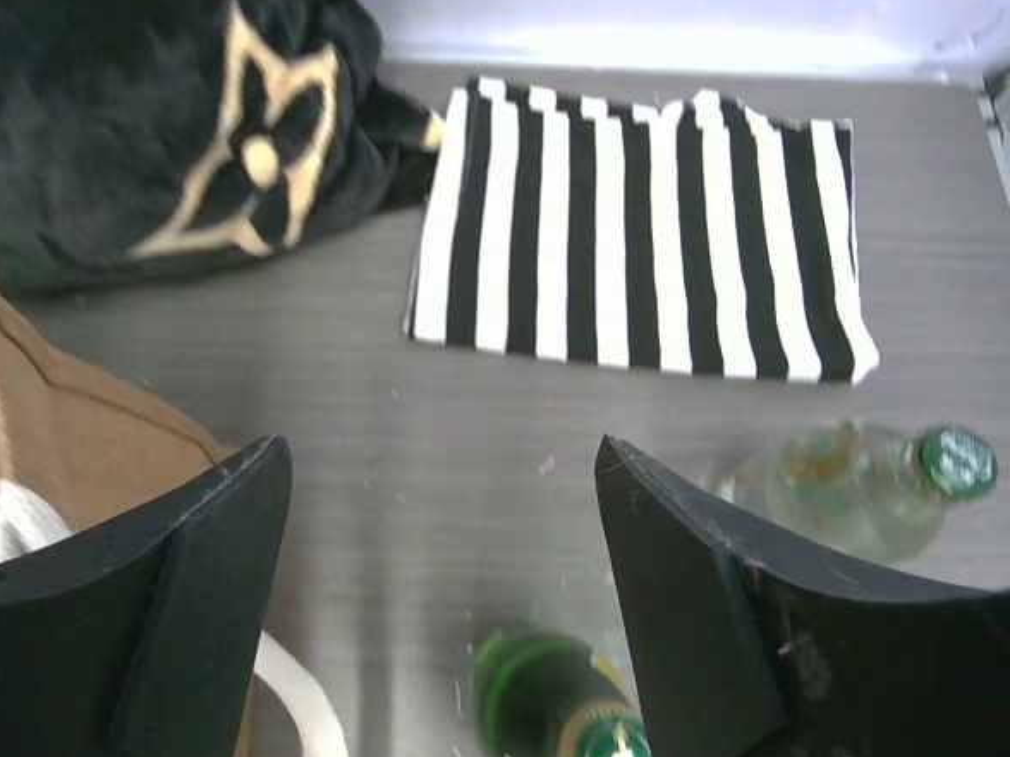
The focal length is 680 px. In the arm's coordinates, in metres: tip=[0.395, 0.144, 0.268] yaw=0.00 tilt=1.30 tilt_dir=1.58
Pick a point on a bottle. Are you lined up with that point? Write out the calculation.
Bottle: pixel (557, 716)
Where the gripper would land if it went straight down: (447, 588)
Error right in the image: about 0.035 m
Error up in the image: about -0.057 m
Image right, in the arm's axes = (cos(yaw), sin(yaw)) = (cos(0.00), sin(0.00)) = (1.000, 0.000)
Image up, in the arm's axes = (-sin(yaw), cos(yaw)) = (0.000, 1.000)
Move = error right * image right + error up * image up = 0.035 * (1.000, 0.000) + (-0.057) * (0.000, 1.000) = (0.035, -0.057) m
Goal = tip + move = (0.395, 0.144) + (0.035, -0.057) = (0.430, 0.087) m
Length of the move = sqrt(0.035^2 + (-0.057)^2) = 0.067 m
Lined up (within 0.02 m)? 0.067 >= 0.02, so no
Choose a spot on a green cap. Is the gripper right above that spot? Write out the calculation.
Green cap: pixel (959, 460)
Where the gripper would land if it went straight down: (447, 588)
Error right in the image: about 0.178 m
Error up in the image: about 0.023 m
Image right, in the arm's axes = (cos(yaw), sin(yaw)) = (cos(0.00), sin(0.00)) = (1.000, 0.000)
Image up, in the arm's axes = (-sin(yaw), cos(yaw)) = (0.000, 1.000)
Move = error right * image right + error up * image up = 0.178 * (1.000, 0.000) + 0.023 * (0.000, 1.000) = (0.178, 0.023) m
Goal = tip + move = (0.395, 0.144) + (0.178, 0.023) = (0.573, 0.167) m
Length of the move = sqrt(0.178^2 + 0.023^2) = 0.179 m
Lined up (within 0.02 m)? 0.179 >= 0.02, so no
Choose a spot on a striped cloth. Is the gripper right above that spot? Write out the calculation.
Striped cloth: pixel (675, 237)
Where the gripper would land if it went straight down: (447, 588)
Error right in the image: about 0.149 m
Error up in the image: about 0.221 m
Image right, in the arm's axes = (cos(yaw), sin(yaw)) = (cos(0.00), sin(0.00)) = (1.000, 0.000)
Image up, in the arm's axes = (-sin(yaw), cos(yaw)) = (0.000, 1.000)
Move = error right * image right + error up * image up = 0.149 * (1.000, 0.000) + 0.221 * (0.000, 1.000) = (0.149, 0.221) m
Goal = tip + move = (0.395, 0.144) + (0.149, 0.221) = (0.544, 0.365) m
Length of the move = sqrt(0.149^2 + 0.221^2) = 0.267 m
Lined up (within 0.02 m)? 0.267 >= 0.02, so no
